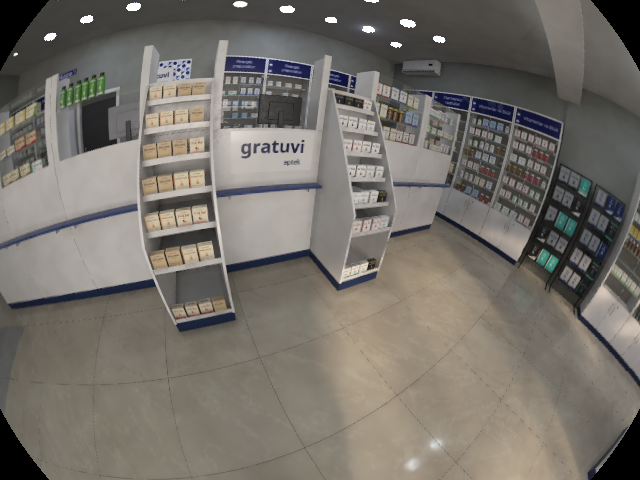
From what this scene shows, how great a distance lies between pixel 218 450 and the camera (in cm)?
61.1

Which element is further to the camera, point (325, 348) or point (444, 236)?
point (444, 236)

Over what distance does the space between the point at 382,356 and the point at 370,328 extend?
0.794 feet

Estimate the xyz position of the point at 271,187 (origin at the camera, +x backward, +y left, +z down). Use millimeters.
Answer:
(-1517, 350, -379)

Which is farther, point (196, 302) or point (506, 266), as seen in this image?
point (506, 266)

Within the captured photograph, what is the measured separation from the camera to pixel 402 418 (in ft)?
2.820

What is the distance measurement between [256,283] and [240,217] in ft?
1.802

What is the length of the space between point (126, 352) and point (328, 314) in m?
1.489

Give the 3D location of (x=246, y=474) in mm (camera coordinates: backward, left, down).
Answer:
(-535, 337, 1074)

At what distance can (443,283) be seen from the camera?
1.956m

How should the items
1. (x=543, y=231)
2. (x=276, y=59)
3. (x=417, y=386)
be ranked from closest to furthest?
(x=417, y=386)
(x=543, y=231)
(x=276, y=59)

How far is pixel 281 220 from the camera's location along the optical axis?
5.812 ft

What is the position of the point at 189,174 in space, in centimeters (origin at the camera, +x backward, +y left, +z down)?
(-95.0, 67.2, -33.7)

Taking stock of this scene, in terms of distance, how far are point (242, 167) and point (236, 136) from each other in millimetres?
225

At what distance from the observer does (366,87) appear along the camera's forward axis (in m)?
1.563

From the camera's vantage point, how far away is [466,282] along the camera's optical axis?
199.6 centimetres

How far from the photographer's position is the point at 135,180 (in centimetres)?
102.9

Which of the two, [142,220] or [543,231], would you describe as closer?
[142,220]

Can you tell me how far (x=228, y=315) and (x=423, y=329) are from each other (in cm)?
142.0

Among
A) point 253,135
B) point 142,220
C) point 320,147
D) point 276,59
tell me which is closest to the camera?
point 142,220

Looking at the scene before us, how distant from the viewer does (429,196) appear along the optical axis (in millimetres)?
2669

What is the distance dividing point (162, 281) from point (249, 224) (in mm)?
801

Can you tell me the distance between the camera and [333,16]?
6.742 ft
